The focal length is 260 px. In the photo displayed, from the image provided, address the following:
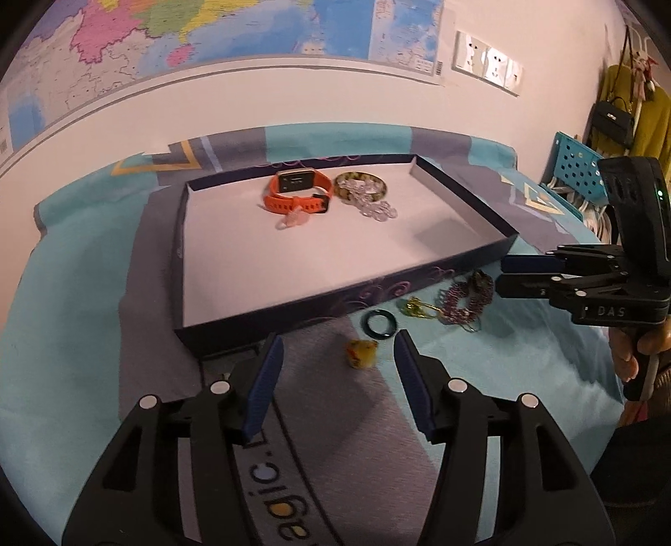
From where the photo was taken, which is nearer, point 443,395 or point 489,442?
point 443,395

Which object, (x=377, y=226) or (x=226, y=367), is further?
(x=377, y=226)

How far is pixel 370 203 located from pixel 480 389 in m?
0.200

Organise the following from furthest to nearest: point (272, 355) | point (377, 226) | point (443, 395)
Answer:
point (377, 226), point (272, 355), point (443, 395)

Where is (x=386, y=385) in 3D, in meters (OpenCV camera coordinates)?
(0.029, 0.067, 0.138)

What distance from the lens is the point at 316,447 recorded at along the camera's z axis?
110 mm

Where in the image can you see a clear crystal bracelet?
(369, 204)

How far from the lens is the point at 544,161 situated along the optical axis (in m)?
0.632

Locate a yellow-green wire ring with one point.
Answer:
[414, 308]

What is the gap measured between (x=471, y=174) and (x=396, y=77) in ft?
0.687

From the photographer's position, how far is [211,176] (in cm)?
23.6

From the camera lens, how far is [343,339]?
0.520ft

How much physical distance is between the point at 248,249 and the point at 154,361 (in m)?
0.116

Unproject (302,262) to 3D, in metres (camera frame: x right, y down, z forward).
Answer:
(-0.028, -0.007, 0.200)

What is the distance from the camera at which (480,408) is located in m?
0.061

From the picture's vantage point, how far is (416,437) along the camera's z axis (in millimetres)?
116

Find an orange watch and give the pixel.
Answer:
[297,191]

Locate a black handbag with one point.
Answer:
(612,119)

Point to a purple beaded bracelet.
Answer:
(463, 300)

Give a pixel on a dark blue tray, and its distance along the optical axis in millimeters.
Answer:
[293, 303], 137 millimeters

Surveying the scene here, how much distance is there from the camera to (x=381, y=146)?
39.8 cm

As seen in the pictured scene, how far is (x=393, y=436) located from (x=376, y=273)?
0.120 meters

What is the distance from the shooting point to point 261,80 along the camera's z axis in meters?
0.277
